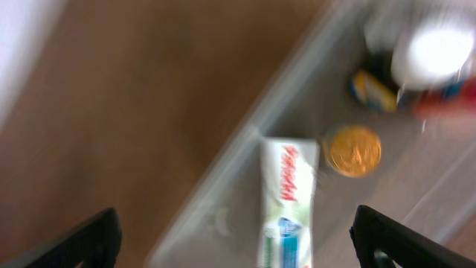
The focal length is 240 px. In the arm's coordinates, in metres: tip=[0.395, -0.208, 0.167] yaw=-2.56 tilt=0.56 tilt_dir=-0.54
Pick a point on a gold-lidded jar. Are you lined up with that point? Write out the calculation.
Gold-lidded jar: at (352, 145)
Where the gripper would land: (275, 178)
Offset right in the picture ≈ 0.064 m
Offset up in the picture ≈ 0.031 m
Picture right, in the arm's axes = (cos(yaw), sin(yaw)) = (cos(-2.56), sin(-2.56)) = (-0.836, -0.549)
Picture up, in the arm's axes = (-sin(yaw), cos(yaw)) = (0.549, -0.836)
Move = offset right * picture right + offset up * picture up = 0.064 * (-0.836, -0.549) + 0.031 * (0.549, -0.836) = (-0.036, -0.061) m
Target = tip + move = (0.395, -0.208) + (-0.036, -0.061) = (0.359, -0.269) m
Length of the move = sqrt((-0.036)^2 + (-0.061)^2) = 0.071 m
Lined up (within 0.02 m)? 0.071 >= 0.02, so no
